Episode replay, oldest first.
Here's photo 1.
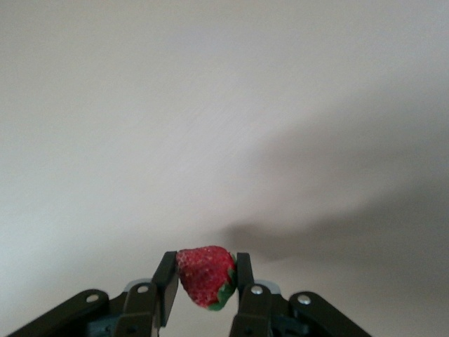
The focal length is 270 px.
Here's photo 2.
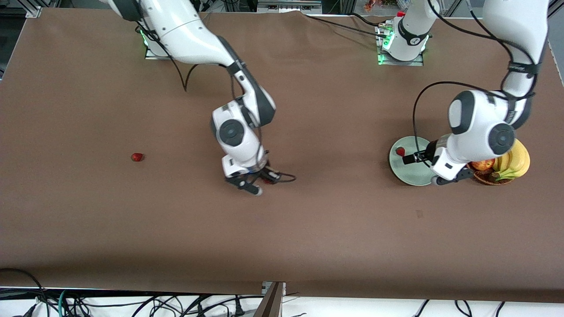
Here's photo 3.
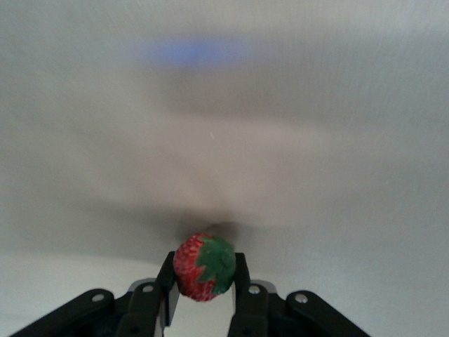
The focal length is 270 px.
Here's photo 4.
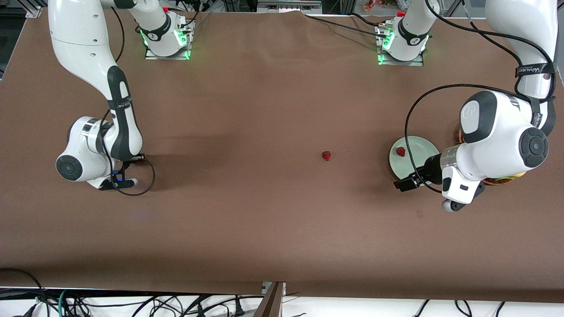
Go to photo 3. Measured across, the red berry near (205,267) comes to 29 mm.
